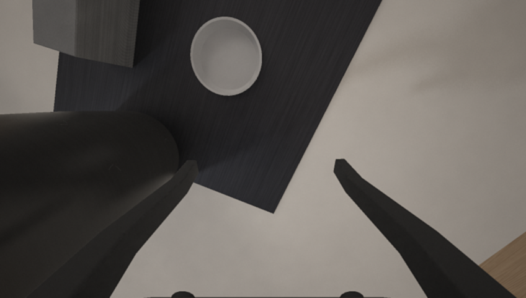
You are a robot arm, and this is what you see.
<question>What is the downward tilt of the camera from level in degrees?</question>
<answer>74 deg</answer>
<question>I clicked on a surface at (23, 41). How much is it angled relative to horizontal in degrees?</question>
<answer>0 deg</answer>
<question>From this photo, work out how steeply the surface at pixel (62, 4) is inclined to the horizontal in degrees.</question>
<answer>0 deg</answer>
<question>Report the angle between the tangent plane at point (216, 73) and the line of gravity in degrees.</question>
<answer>90 deg</answer>
